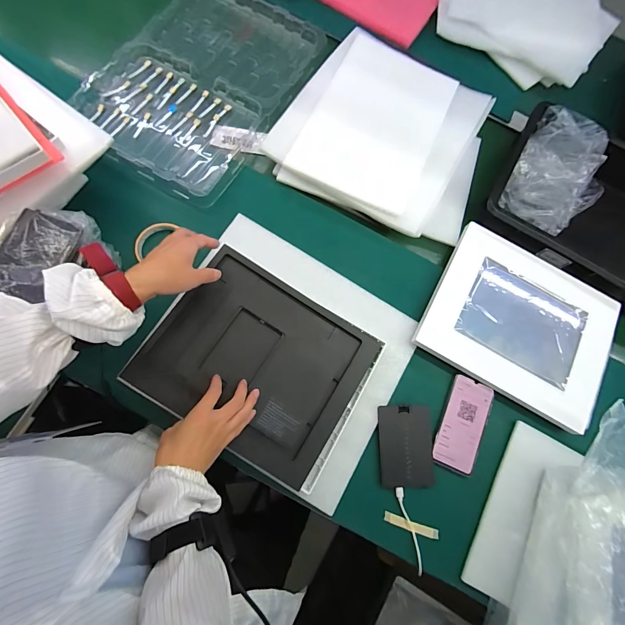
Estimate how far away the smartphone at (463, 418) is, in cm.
54.1
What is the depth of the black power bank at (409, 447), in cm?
52.2
